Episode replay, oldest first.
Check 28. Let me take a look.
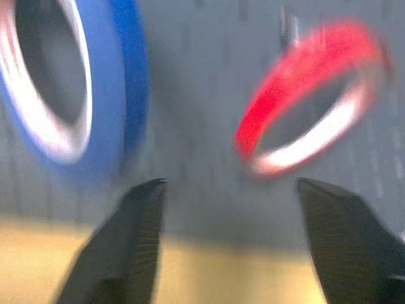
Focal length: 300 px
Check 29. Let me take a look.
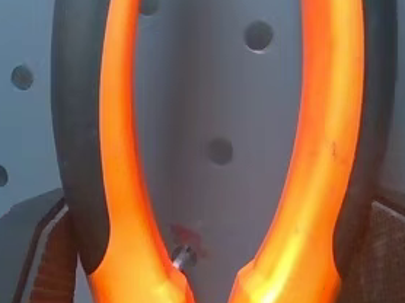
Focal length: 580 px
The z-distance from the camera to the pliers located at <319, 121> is 3.2 inches.
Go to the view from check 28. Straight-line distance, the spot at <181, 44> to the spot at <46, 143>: 3.6 inches.
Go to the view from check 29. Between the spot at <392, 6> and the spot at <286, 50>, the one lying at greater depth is the spot at <286, 50>.
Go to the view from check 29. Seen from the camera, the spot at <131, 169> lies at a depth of 3.2 inches.
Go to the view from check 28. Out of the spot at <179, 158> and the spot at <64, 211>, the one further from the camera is the spot at <64, 211>.
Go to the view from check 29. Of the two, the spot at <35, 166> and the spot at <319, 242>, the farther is the spot at <35, 166>.
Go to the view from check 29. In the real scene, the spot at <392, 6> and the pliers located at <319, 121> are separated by 0.7 inches, point to point.
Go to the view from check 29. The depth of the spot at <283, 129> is 4.3 inches.
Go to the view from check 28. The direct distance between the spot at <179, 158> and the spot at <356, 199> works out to 6.0 inches.
